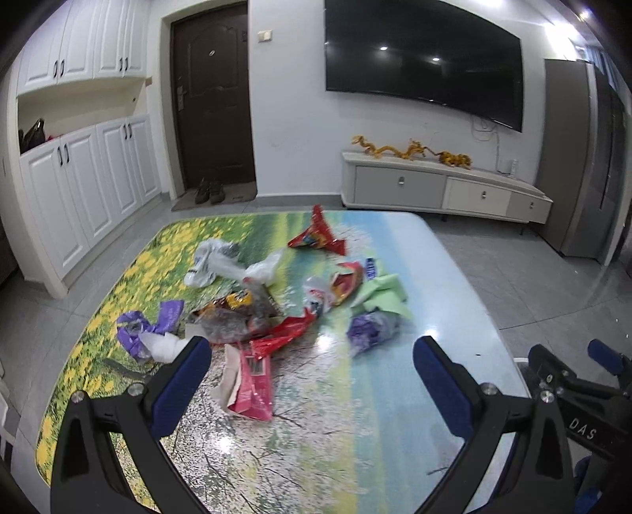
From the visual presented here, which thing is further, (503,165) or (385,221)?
(503,165)

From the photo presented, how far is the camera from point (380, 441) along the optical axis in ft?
0.513

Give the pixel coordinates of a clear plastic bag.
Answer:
[221,265]

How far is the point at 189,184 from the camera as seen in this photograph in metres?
2.248

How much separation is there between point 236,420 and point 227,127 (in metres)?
2.362

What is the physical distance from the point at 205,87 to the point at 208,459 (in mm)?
2551

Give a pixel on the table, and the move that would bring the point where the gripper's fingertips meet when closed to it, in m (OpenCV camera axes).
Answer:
[356, 435], offset (0.036, 0.104, 0.032)

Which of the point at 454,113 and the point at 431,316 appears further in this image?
the point at 454,113

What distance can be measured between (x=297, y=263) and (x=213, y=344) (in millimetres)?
173

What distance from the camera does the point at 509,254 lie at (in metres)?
1.216

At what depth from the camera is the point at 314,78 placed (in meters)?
1.185

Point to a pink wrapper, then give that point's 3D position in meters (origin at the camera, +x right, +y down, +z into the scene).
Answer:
(253, 386), at (-0.048, 0.097, 0.176)

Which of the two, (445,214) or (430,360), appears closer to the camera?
(430,360)

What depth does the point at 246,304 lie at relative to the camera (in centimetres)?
24.2

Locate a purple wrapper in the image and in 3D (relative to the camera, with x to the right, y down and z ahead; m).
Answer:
(158, 324), at (-0.177, 0.067, 0.231)

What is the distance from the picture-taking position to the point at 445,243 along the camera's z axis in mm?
1290

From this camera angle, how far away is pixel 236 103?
69.73 inches

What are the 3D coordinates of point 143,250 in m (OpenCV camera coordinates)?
(-0.346, -0.032, 0.407)

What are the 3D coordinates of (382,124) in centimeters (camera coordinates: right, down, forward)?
(46.0, -93.0, 135.0)

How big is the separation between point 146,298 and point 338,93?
1.537 metres

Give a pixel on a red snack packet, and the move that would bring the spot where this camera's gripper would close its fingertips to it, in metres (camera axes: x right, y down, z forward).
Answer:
(316, 235), offset (0.006, -0.080, 0.229)

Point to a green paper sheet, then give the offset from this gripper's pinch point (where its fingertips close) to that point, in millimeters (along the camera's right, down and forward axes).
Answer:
(381, 295), offset (77, -3, 131)

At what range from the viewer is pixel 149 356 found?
20.0 cm
